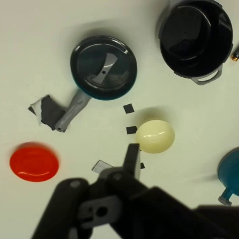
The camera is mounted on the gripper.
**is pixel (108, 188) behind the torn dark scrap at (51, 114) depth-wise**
No.

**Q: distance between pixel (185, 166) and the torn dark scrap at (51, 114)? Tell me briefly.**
Around 323 mm.

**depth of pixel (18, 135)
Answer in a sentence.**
Pixel (18, 135) sits about 529 mm away.

